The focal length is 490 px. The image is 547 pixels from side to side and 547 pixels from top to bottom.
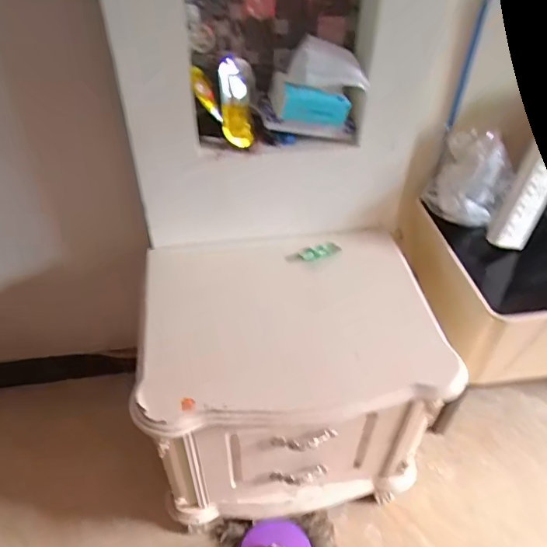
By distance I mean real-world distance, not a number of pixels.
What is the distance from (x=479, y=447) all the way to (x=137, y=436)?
87.0cm

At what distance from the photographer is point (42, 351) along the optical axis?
1244mm

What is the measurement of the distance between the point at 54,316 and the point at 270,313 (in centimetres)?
55.5

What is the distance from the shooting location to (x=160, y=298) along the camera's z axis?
3.460ft

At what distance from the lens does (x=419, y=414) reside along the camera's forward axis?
85.0 cm

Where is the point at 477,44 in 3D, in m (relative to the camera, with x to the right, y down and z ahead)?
(0.373, -0.419, 0.896)

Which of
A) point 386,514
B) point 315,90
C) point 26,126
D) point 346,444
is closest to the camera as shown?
point 26,126

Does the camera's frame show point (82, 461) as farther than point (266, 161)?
Yes

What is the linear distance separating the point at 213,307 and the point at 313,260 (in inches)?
9.51

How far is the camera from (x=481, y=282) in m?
1.001

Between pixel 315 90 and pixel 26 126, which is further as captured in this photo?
pixel 315 90

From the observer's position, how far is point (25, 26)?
1.276ft

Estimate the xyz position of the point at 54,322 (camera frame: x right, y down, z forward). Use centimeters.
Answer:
(-54.0, 12.1, 120.4)

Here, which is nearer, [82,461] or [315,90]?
[315,90]

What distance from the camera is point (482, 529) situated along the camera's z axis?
1.108 meters

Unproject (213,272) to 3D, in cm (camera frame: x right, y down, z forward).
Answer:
(-12.6, -0.2, 102.7)

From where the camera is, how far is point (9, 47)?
17.78 inches

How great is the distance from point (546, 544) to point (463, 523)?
16.8 centimetres

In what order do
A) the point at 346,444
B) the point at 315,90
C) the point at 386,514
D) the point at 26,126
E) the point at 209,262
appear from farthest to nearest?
the point at 386,514, the point at 209,262, the point at 346,444, the point at 315,90, the point at 26,126

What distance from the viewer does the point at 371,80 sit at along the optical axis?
0.833 metres

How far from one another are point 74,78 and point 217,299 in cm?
58.7

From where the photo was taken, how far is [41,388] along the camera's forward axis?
136.6 cm

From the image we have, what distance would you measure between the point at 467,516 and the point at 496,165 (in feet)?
2.593
